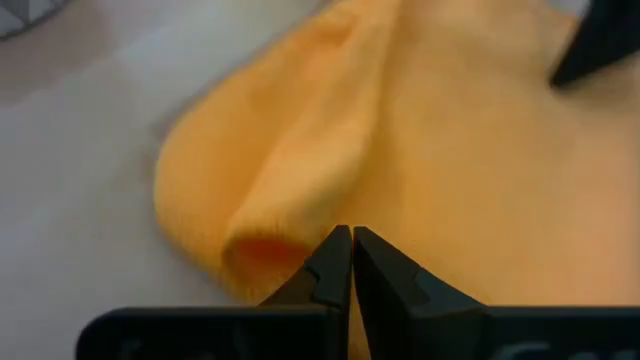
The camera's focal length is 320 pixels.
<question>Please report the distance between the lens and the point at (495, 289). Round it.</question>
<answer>About 0.12 m.</answer>
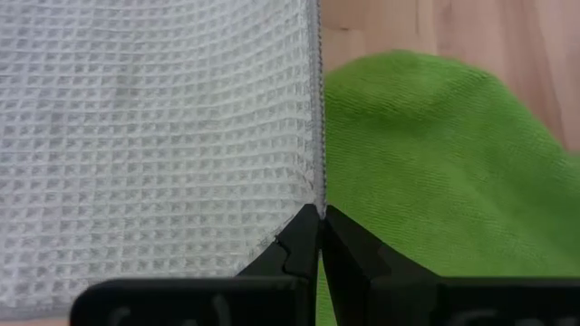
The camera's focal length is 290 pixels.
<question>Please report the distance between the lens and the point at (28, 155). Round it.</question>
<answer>About 0.14 m.</answer>
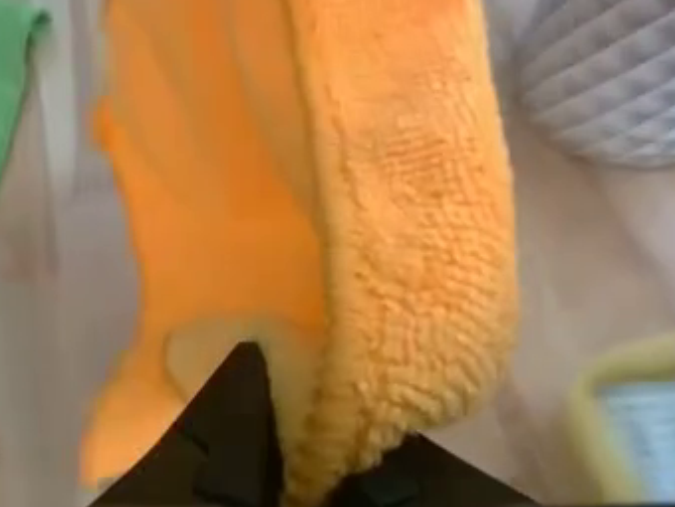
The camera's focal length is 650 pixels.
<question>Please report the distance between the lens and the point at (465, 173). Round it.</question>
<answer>About 0.08 m.</answer>
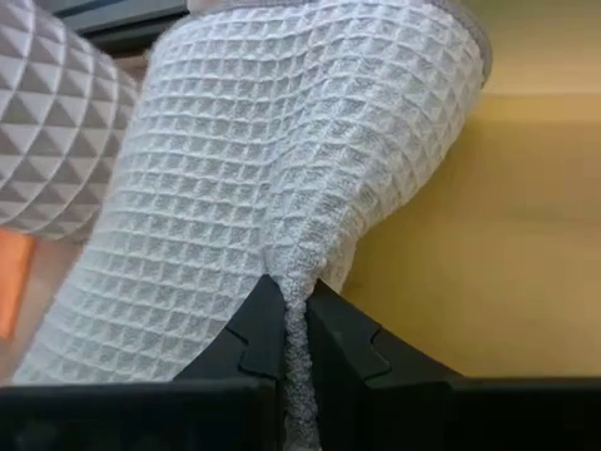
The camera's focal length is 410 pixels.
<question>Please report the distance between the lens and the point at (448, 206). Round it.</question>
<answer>About 0.17 m.</answer>
